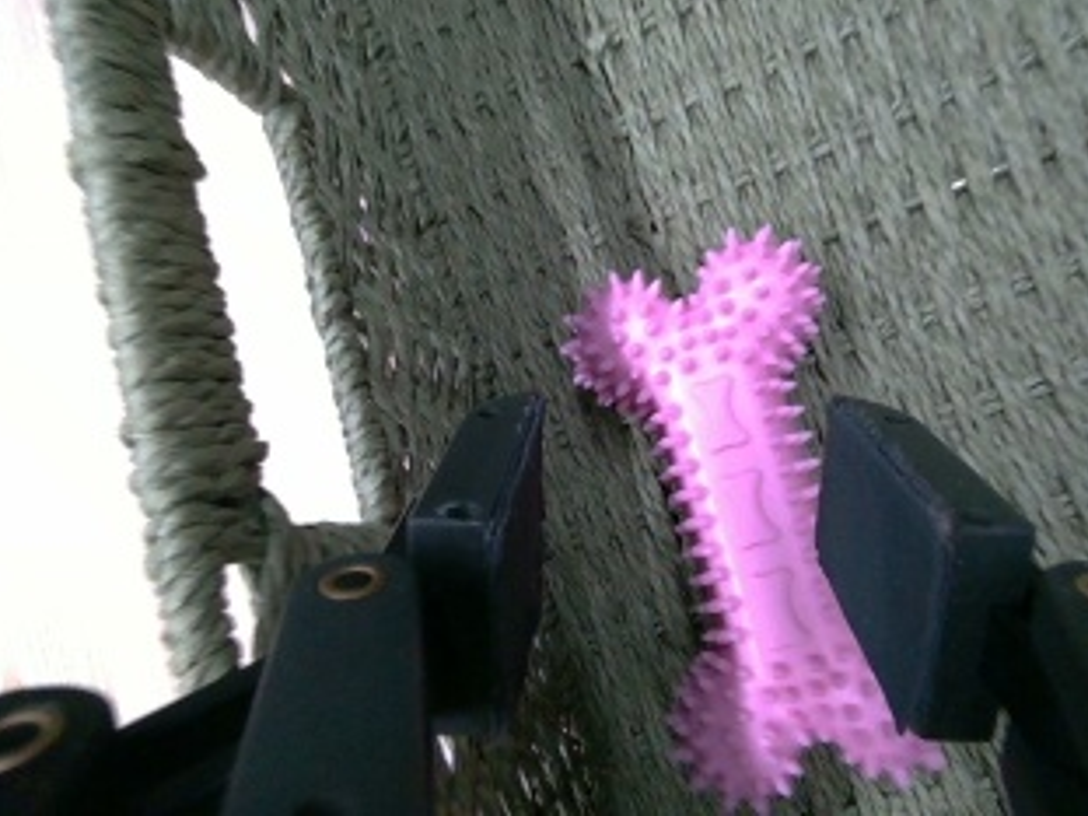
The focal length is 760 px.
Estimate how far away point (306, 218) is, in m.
0.140
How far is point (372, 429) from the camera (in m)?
0.132
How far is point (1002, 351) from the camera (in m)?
0.175
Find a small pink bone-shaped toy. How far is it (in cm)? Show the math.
Position in the image: (687, 362)
Edge pixels: (687, 297), (803, 748)
Span in the image = sqrt((803 - 687)^2 + (748 - 297)^2) = 466 px
True span ≈ 9.5 cm
Depth = focal length * true span / span in the image = 760 * 9.5 / 466 = 15.5 cm
